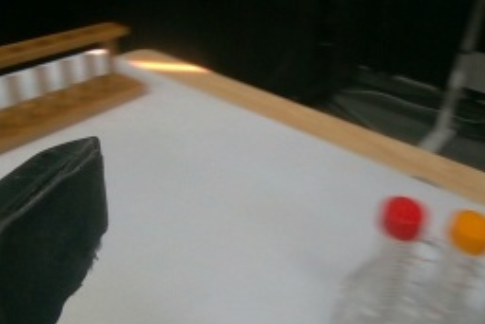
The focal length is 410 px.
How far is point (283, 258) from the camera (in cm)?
32.4
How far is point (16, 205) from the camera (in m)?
0.062
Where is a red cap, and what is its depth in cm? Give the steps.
Location: (400, 218)
Edge pixels: (381, 218), (423, 218)
Size in the image = 423 − 381 = 42 px
Actual size ≈ 1.9 cm
Depth = focal length × actual size / size in the image = 410 × 1.9 / 42 = 18.5 cm
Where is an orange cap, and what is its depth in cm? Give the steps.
Location: (470, 230)
Edge pixels: (462, 250), (480, 215)
Size in the image = √((480 − 462)² + (250 − 215)²) = 39 px
Actual size ≈ 1.9 cm
Depth = focal length × actual size / size in the image = 410 × 1.9 / 39 = 20.0 cm
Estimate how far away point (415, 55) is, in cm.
216.6
